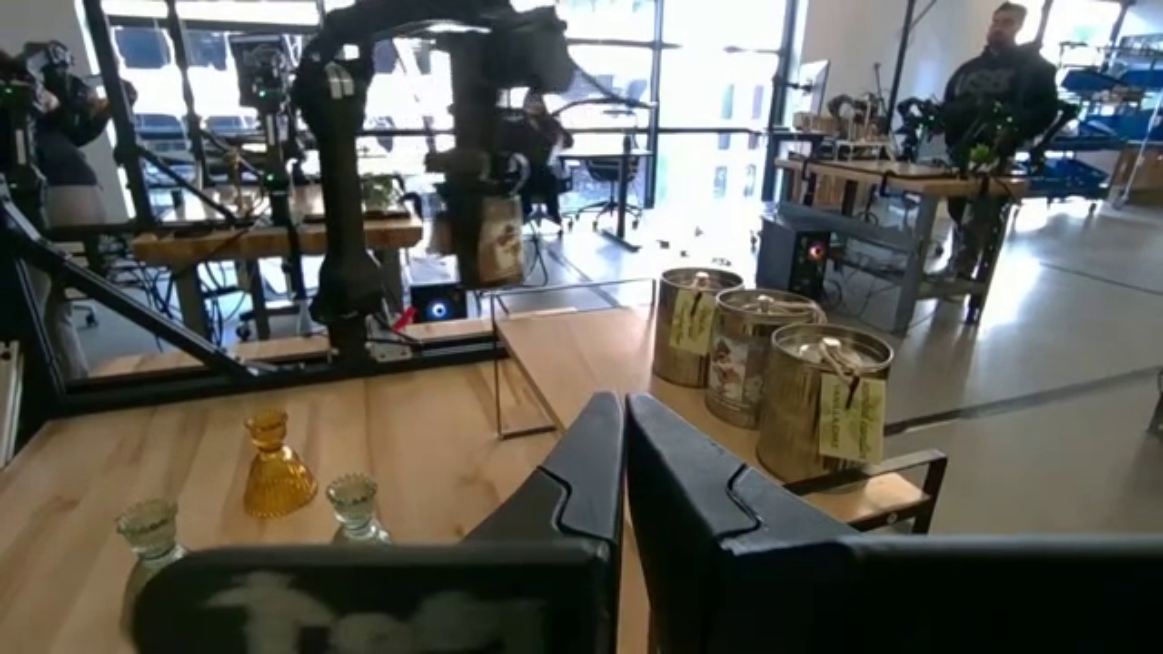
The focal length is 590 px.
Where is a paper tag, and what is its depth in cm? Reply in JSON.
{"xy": [849, 433], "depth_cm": 35.1}
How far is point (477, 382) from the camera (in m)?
0.84
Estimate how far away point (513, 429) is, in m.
0.73
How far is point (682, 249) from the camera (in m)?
4.07
